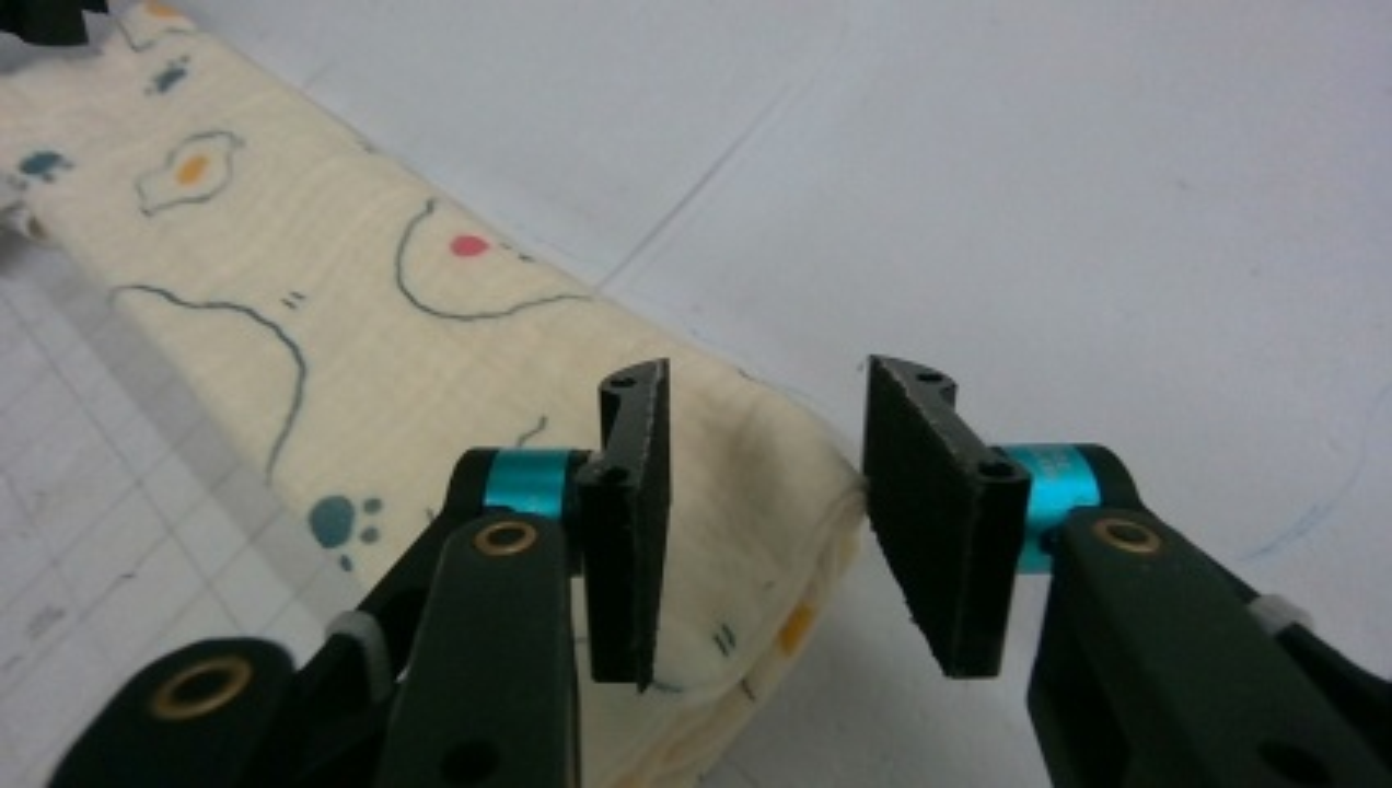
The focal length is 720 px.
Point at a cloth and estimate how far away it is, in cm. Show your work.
Location: (379, 343)
Opposite edges: (285, 502), (515, 245)
Span in the image = sqrt((515 - 285)^2 + (502 - 245)^2) = 345 px
Real span: about 6.5 cm
Depth = focal length * real span / span in the image = 720 * 6.5 / 345 = 13.6 cm
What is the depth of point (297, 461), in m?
0.130
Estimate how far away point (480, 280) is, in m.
0.143
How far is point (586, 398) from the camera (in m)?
0.113
